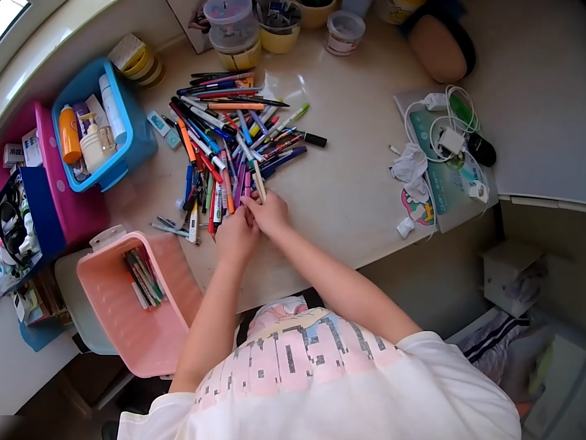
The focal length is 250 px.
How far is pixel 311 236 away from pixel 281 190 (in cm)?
12.2

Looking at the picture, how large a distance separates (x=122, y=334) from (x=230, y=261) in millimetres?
334

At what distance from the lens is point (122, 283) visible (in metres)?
0.501

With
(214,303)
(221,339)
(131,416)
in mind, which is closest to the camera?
(131,416)

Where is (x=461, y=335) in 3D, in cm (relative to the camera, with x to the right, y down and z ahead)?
(110.2, 70.8, 122.9)

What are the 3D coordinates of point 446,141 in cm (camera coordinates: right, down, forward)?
(38.4, -19.8, 52.4)

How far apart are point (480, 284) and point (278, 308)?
1.565m

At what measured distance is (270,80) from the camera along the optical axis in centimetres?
131.0

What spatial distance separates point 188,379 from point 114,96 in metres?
0.535

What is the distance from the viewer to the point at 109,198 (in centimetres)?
52.5

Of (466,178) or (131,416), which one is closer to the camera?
(131,416)

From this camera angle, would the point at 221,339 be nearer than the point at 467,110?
Yes

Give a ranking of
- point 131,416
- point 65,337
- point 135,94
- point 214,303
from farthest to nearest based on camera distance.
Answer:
point 65,337 > point 135,94 > point 214,303 > point 131,416

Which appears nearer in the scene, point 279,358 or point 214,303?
point 279,358

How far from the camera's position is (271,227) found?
0.461 m

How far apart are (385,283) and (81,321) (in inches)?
61.89

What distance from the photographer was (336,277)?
37.9 centimetres

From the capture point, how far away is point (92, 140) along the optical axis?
0.387 meters

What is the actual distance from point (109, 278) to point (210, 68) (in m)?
0.554

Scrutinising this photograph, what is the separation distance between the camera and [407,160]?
54.4 cm

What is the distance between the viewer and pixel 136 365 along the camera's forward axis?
0.423 m

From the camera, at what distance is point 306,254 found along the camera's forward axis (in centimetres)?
41.9

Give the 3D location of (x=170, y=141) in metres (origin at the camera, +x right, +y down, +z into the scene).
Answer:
(-0.277, -0.184, 0.515)
